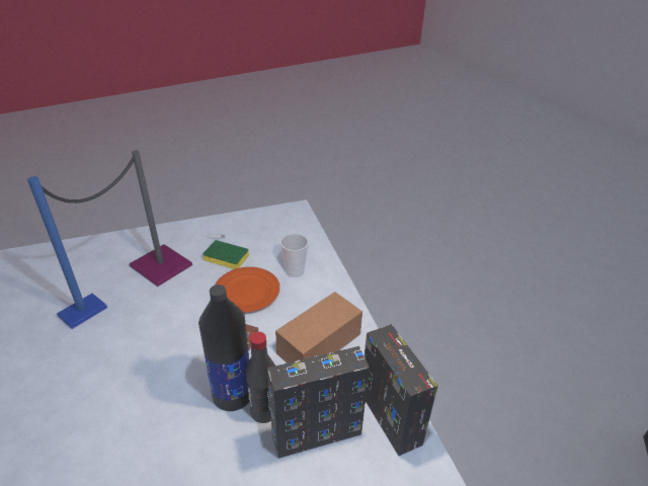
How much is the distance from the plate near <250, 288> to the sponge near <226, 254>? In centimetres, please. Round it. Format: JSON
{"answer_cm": 14}
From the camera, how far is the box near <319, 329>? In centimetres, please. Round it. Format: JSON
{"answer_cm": 117}
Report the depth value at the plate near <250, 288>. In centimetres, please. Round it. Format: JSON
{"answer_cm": 139}
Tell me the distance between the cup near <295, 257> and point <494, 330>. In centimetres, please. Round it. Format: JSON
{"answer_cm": 111}
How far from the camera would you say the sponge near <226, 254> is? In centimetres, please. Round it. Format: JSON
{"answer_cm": 146}
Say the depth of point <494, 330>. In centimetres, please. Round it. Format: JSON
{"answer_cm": 211}
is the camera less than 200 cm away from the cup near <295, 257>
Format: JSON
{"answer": true}
